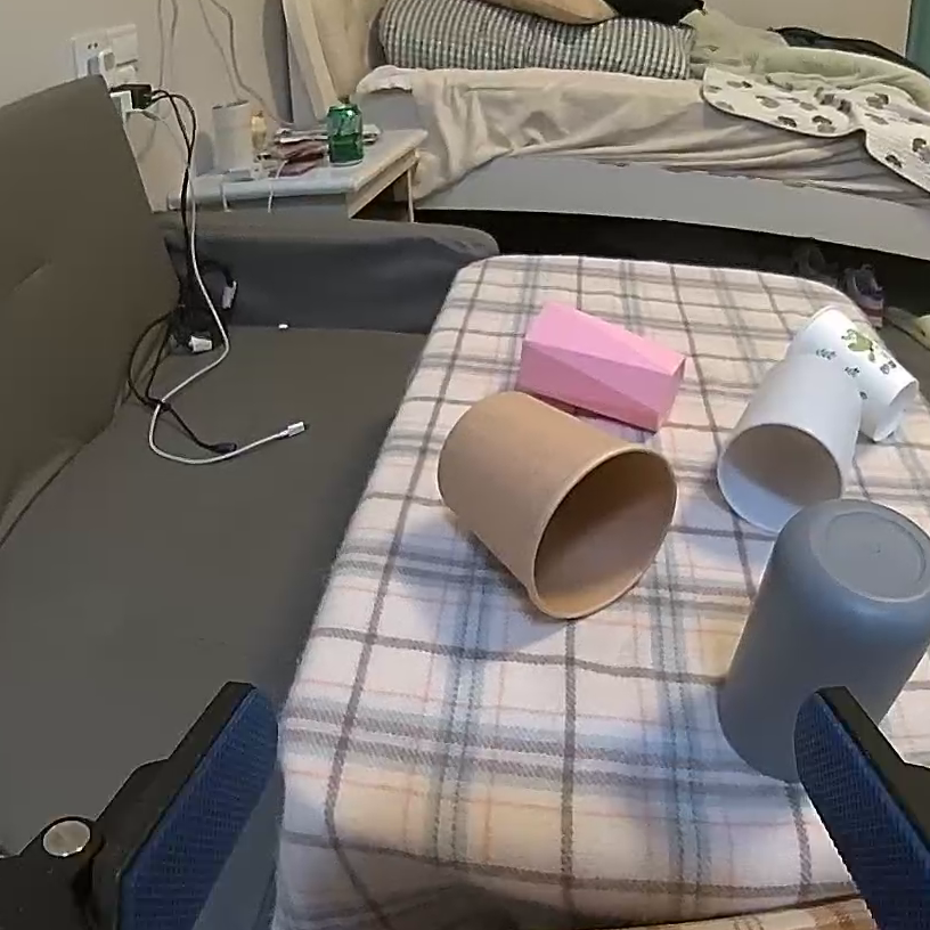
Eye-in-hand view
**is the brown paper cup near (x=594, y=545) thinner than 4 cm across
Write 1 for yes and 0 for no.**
0

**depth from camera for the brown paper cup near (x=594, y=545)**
36.2 cm

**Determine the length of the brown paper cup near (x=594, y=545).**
11.6 cm

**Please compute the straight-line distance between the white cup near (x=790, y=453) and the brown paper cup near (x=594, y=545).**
12.0 cm

